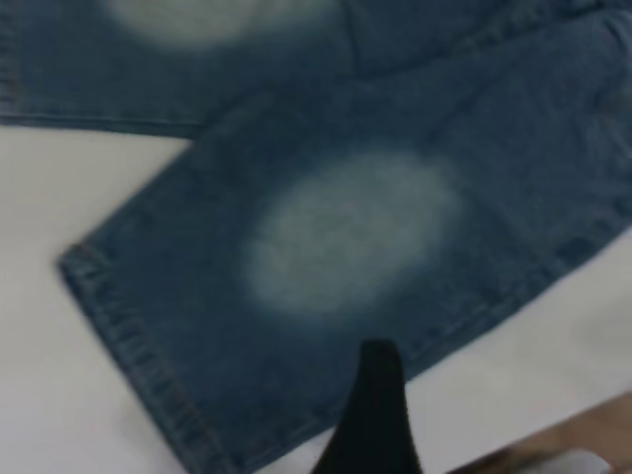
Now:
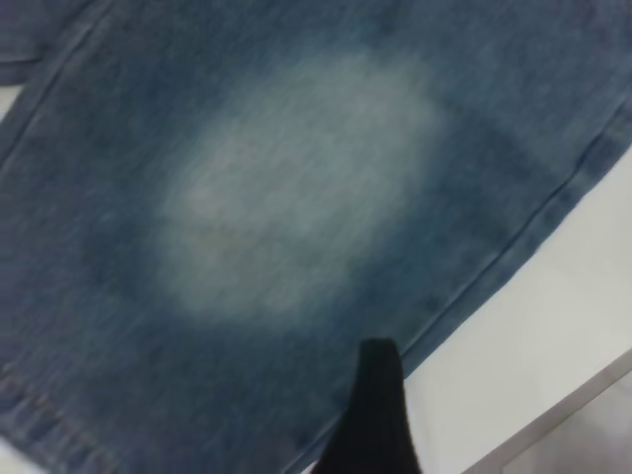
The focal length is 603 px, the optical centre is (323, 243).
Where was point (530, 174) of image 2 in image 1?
[520, 253]
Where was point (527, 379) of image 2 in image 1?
[503, 408]
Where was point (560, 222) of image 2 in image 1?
[540, 293]
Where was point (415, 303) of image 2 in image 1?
[422, 328]
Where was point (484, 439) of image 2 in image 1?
[462, 447]
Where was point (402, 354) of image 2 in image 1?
[406, 361]
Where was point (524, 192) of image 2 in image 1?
[514, 265]
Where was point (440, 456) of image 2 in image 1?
[426, 452]
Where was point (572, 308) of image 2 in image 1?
[544, 360]
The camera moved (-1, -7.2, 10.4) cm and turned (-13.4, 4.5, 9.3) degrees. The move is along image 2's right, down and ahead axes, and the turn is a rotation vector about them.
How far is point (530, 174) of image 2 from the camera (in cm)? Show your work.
Match in image 1: (520, 253)
Lens distortion: small
Corrected for the turn = (520, 253) rotated by (13.4, -4.5, -9.3) degrees = (461, 83)
Shift in y = 83 - 174 = -91 px
Pixels from centre = 83 - 243 = -160 px
Depth = (focal length * move down - pixels from centre * move ahead) / shift = (603 * (-7.2) - (-160) * 10.4) / (-91) = (-4341.6 - (-1664)) / (-91) = -2677.6 / (-91) = 29.4 cm
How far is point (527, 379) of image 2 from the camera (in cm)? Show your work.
Match in image 1: (503, 408)
Lens distortion: small
Corrected for the turn = (503, 408) rotated by (13.4, -4.5, -9.3) degrees = (460, 236)
Shift in y = 236 - 379 = -143 px
Pixels from centre = 236 - 243 = -7 px
Depth = (focal length * move down - pixels from centre * move ahead) / shift = (603 * (-7.2) - (-7) * 10.4) / (-143) = (-4341.6 - (-72.8)) / (-143) = -4268.8 / (-143) = 29.9 cm
